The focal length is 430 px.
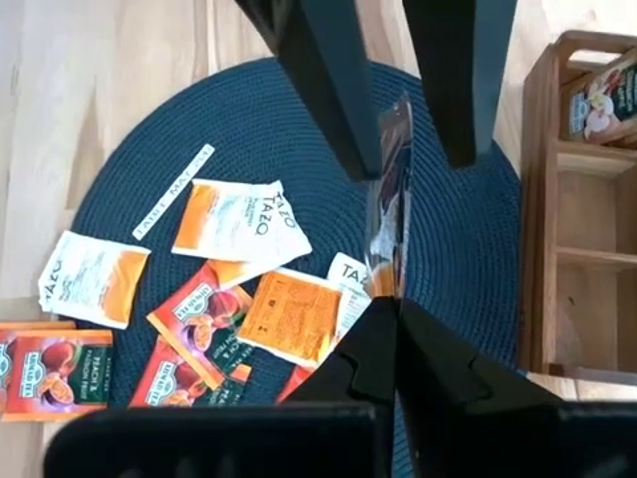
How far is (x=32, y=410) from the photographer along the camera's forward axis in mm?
334

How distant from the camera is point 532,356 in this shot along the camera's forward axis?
0.28 metres

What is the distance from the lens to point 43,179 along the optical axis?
388 mm

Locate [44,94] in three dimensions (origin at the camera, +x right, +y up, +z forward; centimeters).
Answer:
(-24.5, 13.0, 40.9)

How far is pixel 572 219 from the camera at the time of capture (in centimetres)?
31.8

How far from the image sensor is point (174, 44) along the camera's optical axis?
40.7 centimetres

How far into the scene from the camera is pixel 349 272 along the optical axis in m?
0.33

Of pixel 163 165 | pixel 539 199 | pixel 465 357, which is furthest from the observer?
pixel 163 165

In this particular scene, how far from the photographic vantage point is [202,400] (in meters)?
0.32

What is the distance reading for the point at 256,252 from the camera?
0.34 m

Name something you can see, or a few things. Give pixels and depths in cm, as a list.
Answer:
- tray (539, 199): 29.5 cm
- held sachet (389, 199): 11.4 cm

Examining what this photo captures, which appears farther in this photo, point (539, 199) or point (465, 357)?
point (539, 199)

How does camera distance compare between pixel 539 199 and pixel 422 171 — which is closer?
pixel 539 199

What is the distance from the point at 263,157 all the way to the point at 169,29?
161 mm

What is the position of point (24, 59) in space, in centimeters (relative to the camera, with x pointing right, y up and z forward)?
(-27.0, 16.6, 42.1)

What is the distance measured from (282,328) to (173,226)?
12.6cm

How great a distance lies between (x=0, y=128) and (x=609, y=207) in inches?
20.54

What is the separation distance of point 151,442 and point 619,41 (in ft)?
1.22
